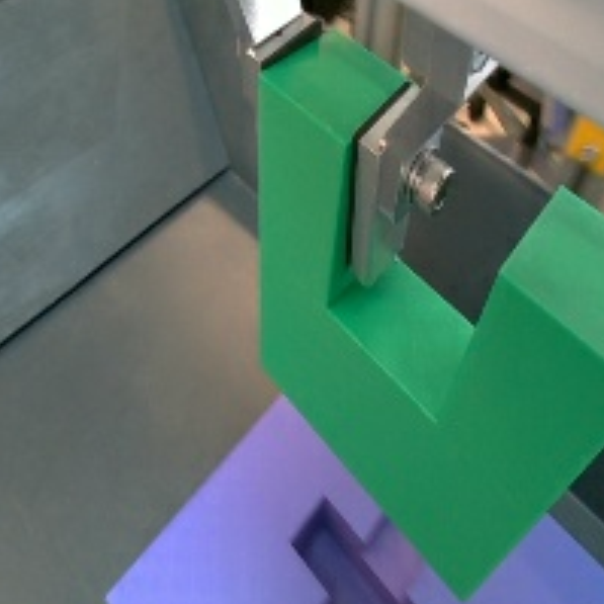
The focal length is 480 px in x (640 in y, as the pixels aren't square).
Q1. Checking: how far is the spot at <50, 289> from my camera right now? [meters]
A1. 0.453 meters

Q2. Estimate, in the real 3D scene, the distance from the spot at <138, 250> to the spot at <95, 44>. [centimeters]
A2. 16.4 centimeters

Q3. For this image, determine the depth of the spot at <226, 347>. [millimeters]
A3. 440 millimeters

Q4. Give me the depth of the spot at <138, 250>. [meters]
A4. 0.495 meters

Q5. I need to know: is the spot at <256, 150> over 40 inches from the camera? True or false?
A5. false

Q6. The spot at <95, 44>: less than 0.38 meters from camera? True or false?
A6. false

